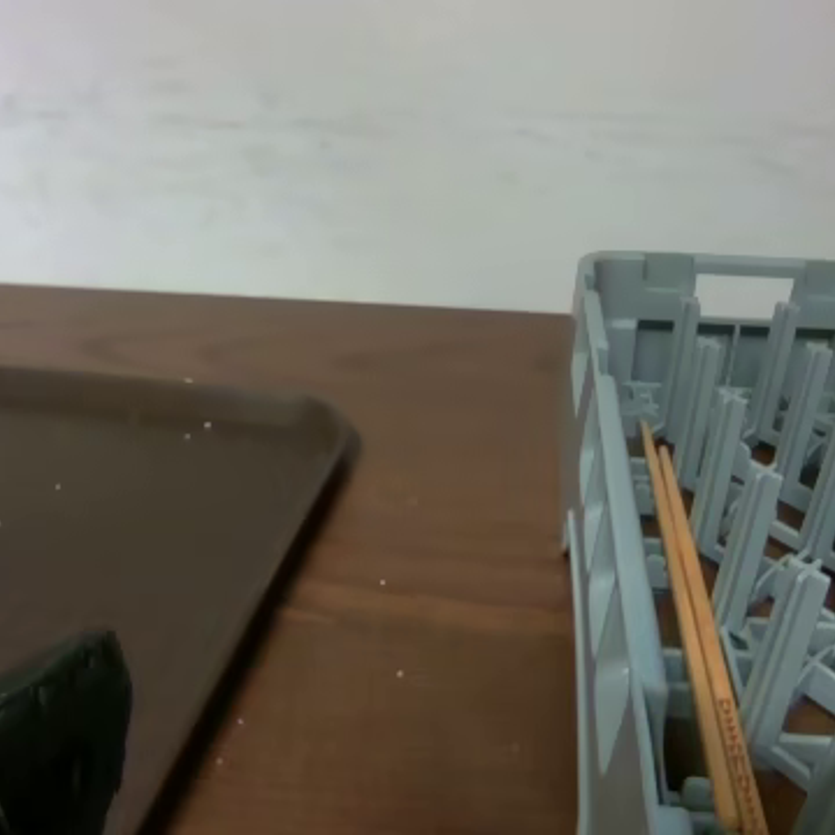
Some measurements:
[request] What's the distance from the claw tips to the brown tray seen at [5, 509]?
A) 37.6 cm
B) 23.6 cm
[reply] A) 37.6 cm
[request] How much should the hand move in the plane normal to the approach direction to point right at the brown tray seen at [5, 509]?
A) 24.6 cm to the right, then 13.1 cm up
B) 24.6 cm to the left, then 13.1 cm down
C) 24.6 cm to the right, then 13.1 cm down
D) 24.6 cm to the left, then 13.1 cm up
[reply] B) 24.6 cm to the left, then 13.1 cm down
